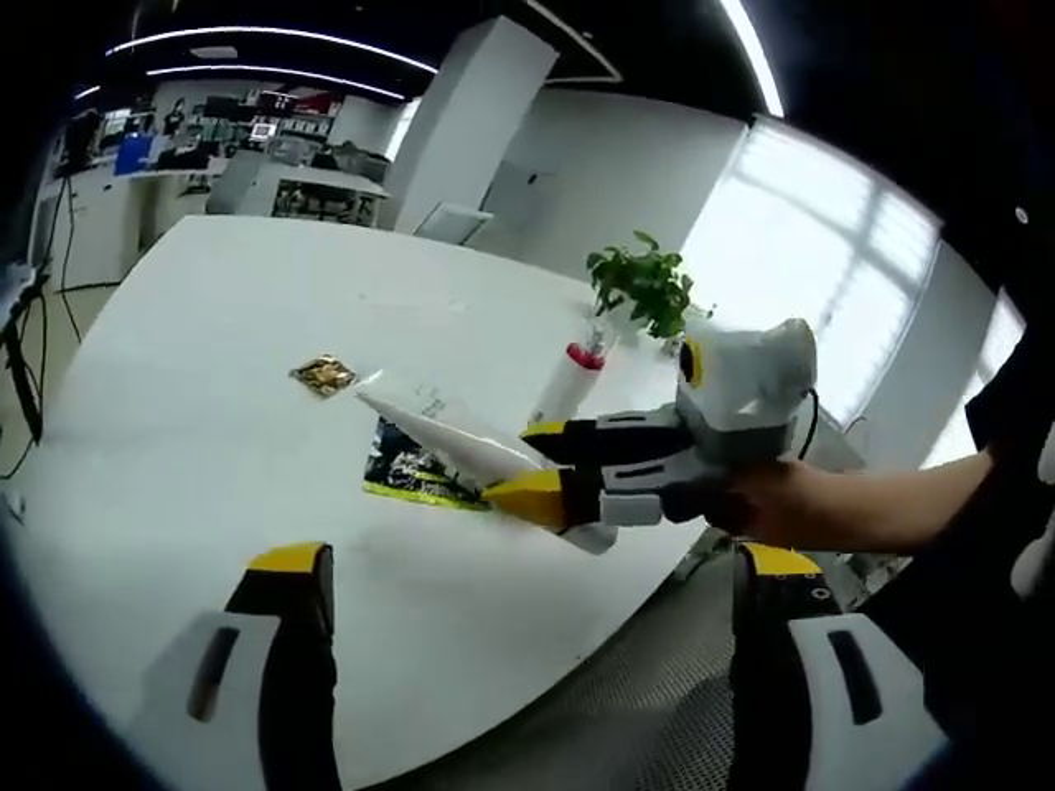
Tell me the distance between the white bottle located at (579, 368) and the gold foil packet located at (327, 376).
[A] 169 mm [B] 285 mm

[B] 285 mm

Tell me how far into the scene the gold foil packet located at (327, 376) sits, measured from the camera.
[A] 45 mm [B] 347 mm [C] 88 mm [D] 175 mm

[B] 347 mm

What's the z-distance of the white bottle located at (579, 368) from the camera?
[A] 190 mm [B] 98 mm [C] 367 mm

[C] 367 mm

